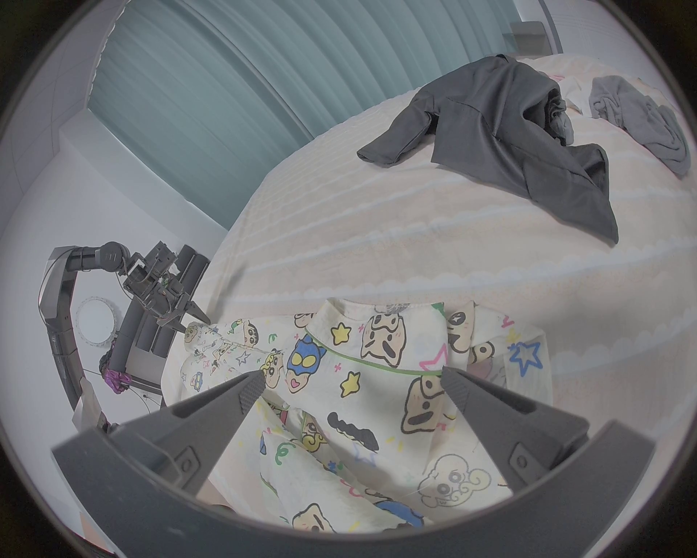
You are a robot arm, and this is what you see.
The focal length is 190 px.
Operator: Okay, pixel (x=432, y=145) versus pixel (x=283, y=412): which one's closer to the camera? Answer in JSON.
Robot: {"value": "pixel (x=283, y=412)"}
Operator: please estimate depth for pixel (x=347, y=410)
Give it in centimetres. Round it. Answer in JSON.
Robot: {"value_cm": 12}
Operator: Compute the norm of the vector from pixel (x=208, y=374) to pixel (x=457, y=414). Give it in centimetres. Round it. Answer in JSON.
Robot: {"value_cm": 40}
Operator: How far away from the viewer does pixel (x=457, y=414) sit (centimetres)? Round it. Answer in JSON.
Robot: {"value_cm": 10}
